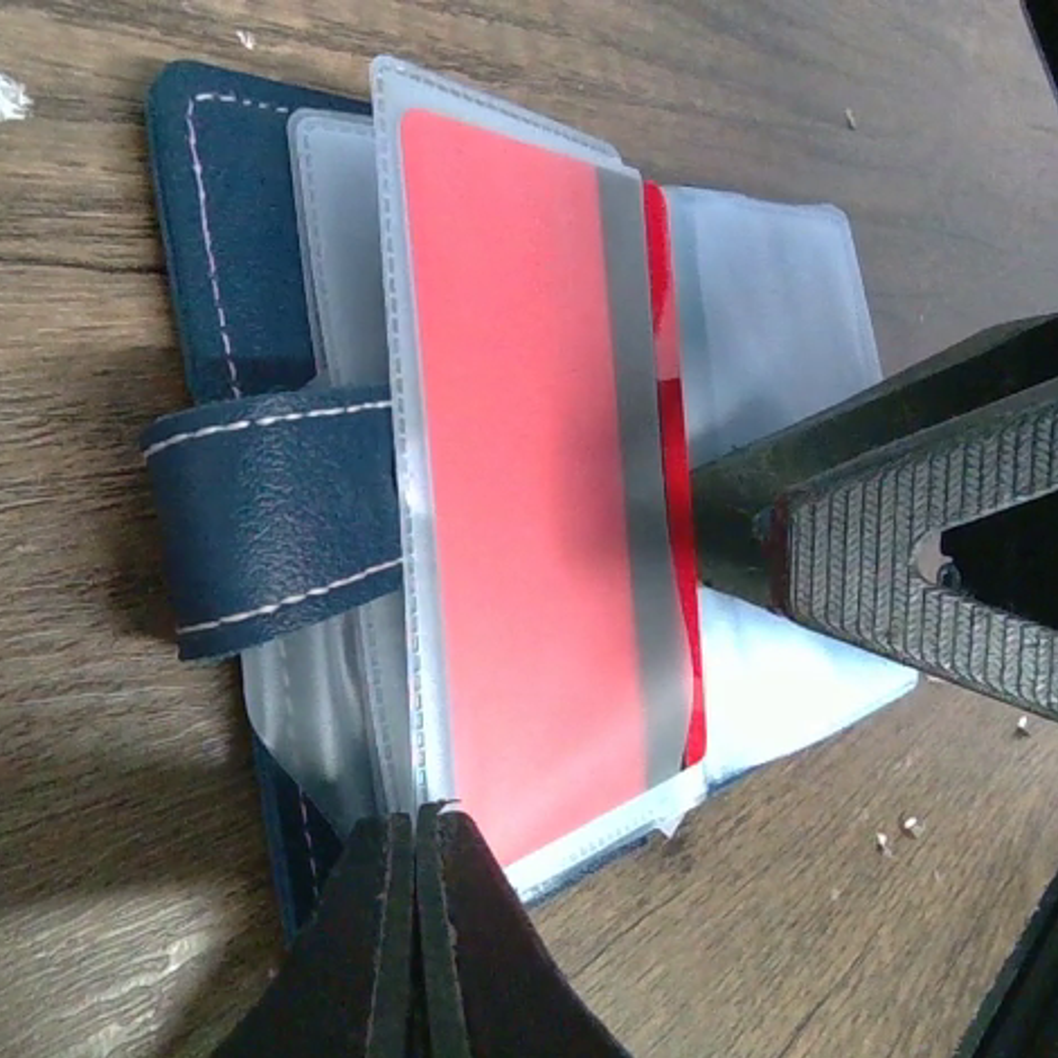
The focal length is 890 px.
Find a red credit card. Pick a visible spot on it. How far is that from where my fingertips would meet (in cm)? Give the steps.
Where the fingertips would meet: at (415, 869), depth ≈ 9.5 cm
Red credit card: at (548, 388), depth ≈ 10.8 cm
Ahead = object depth - fingertip depth = 10.8 - 9.5 = 1.3 cm
Right of the fingertips ≈ 1.6 cm
Down from the fingertips ≈ -5.4 cm
Total distance = √(ahead² + right² + down²) = √(1.3² + 1.6² + (-5.4)²) = 5.8 cm
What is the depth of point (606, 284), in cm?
11.6
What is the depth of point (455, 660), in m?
0.097
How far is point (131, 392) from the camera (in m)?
0.091
